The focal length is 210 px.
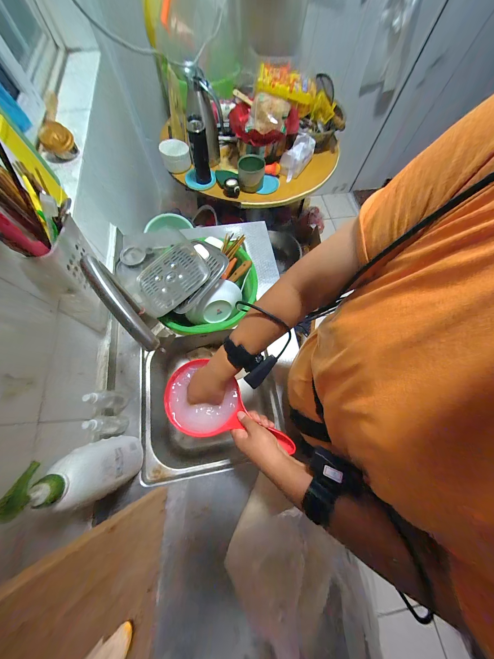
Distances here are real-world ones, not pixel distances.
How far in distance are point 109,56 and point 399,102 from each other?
1.49 m

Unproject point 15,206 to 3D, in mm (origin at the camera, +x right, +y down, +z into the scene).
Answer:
(-377, -201, 339)

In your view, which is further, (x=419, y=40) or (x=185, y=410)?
(x=419, y=40)

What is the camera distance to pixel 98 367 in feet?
1.79

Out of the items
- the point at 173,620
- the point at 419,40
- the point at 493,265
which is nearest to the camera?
the point at 493,265

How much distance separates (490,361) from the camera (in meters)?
0.14

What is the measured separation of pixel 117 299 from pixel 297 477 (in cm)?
36.1

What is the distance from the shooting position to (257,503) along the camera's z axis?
1.508 ft

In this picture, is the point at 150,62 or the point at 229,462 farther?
the point at 150,62

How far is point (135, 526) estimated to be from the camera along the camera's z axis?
38.2 cm

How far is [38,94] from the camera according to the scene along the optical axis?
58.4 cm

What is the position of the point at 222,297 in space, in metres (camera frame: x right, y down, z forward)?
(-0.076, -0.099, 0.653)

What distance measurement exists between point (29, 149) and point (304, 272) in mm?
635

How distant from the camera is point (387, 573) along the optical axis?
253 mm

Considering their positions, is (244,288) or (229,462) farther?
(244,288)

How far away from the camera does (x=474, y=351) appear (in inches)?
6.00

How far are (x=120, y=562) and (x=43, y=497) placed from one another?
0.19 meters

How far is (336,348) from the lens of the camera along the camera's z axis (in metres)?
0.28

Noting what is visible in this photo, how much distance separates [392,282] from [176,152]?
3.083 feet

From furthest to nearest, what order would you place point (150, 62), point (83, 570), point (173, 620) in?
1. point (150, 62)
2. point (173, 620)
3. point (83, 570)

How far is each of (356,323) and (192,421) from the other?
0.35m

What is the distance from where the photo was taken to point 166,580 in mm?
453

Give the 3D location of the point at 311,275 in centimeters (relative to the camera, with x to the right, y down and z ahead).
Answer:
(9.5, -7.9, 30.6)
